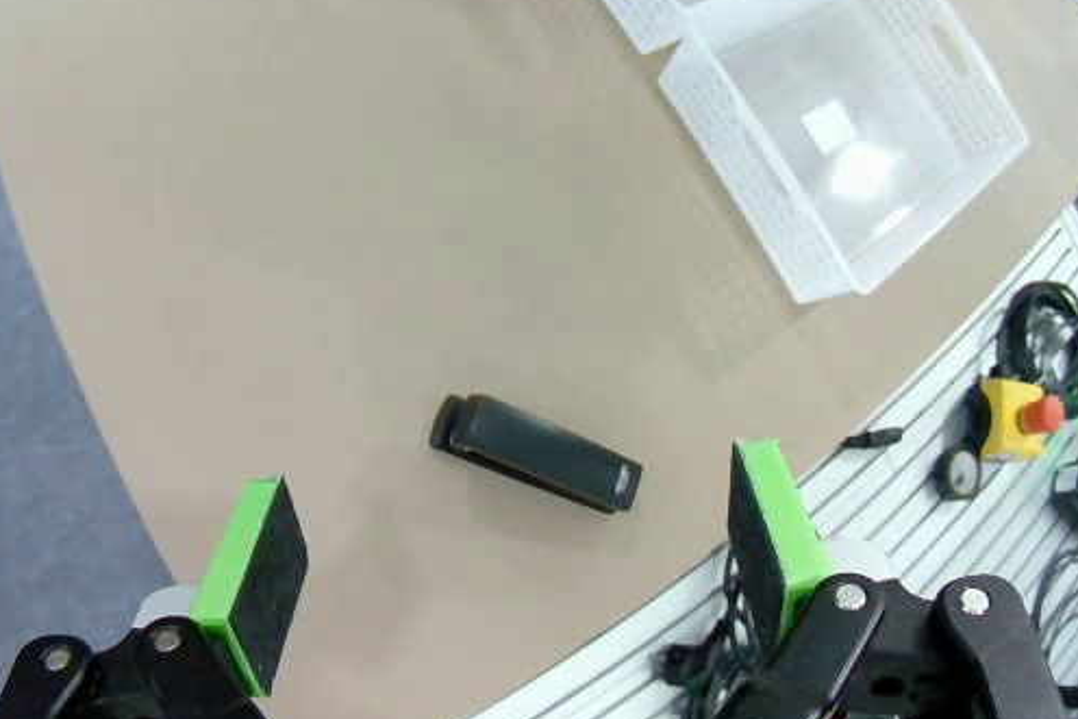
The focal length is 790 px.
What's the biggest dimension of the black stapler @ (531,459)? -> 12.4 centimetres.
depth of the black stapler @ (531,459) -> 41.0 centimetres.
Which is the closer of the two, the yellow emergency-stop button @ (1013,415) or the tan table @ (240,137)? -> The tan table.
